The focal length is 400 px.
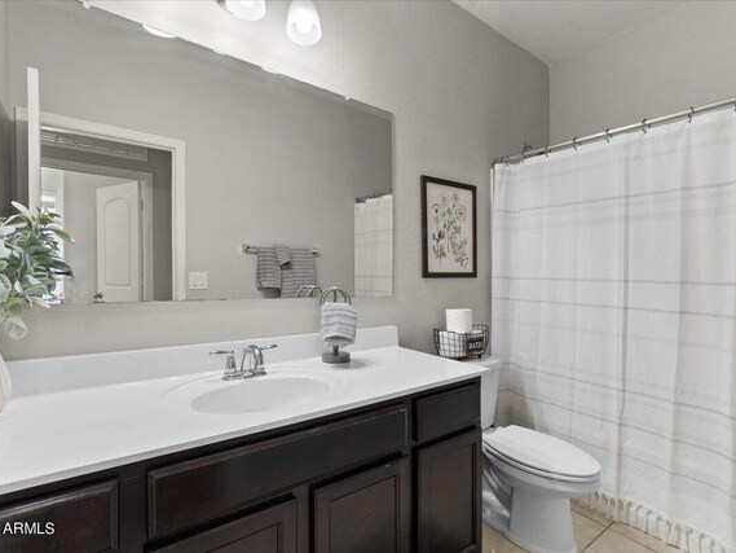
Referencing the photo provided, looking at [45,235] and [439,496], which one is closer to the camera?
[45,235]

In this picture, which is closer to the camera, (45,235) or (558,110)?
(45,235)

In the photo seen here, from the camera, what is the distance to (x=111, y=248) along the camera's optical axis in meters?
1.28

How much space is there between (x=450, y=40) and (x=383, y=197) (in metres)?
1.05

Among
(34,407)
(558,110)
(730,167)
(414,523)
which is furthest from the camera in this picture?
(558,110)

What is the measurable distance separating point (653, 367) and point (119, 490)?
2.01 meters

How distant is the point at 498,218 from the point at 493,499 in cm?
149

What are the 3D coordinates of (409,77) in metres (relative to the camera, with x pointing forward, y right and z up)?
(2.00, 0.21, 1.00)

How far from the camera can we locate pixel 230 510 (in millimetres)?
902

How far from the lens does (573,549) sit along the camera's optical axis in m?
1.66

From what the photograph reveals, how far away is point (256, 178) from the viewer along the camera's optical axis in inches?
60.6

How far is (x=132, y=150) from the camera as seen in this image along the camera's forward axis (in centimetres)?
131

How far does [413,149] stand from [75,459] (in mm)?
1755

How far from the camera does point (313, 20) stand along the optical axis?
5.12 feet

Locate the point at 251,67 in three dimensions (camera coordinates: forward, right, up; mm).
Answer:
(1531, -444, 796)

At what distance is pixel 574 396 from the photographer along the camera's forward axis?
2.01 metres

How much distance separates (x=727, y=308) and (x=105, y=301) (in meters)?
2.26

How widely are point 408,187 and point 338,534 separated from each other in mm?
1469

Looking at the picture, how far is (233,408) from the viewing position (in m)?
1.28

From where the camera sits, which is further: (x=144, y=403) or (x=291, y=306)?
(x=291, y=306)

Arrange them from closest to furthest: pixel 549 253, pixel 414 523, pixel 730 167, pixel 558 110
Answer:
1. pixel 414 523
2. pixel 730 167
3. pixel 549 253
4. pixel 558 110

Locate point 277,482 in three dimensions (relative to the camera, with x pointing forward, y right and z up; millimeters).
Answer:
(961, -217, -494)

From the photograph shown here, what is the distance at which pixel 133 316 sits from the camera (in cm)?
131
